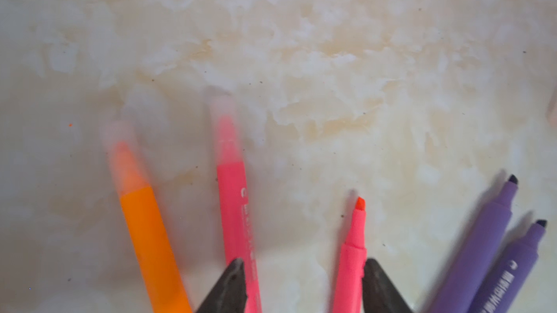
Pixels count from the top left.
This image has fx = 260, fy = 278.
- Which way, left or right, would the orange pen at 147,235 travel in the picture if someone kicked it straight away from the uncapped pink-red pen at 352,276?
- Left.
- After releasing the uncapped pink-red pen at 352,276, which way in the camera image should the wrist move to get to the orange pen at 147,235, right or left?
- Left.
